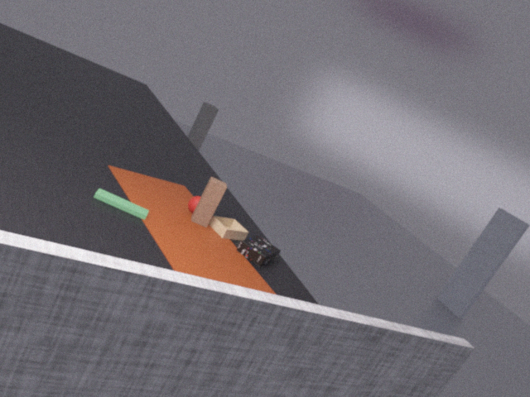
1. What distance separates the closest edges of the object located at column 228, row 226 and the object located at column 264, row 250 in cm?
2 cm
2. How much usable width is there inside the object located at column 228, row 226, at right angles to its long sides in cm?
5 cm
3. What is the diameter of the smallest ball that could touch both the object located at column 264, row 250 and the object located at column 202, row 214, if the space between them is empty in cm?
9 cm
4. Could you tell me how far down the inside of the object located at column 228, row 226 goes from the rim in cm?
2 cm
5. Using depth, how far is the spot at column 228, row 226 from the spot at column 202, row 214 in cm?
10 cm
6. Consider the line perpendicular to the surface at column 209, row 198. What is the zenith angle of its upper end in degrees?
90°
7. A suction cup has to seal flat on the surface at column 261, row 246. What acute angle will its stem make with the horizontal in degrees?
90°
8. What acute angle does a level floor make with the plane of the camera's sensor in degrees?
76°
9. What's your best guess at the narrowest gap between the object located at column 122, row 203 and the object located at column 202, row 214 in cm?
11 cm
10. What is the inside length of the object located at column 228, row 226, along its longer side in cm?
6 cm
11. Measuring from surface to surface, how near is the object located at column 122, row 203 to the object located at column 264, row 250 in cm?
20 cm
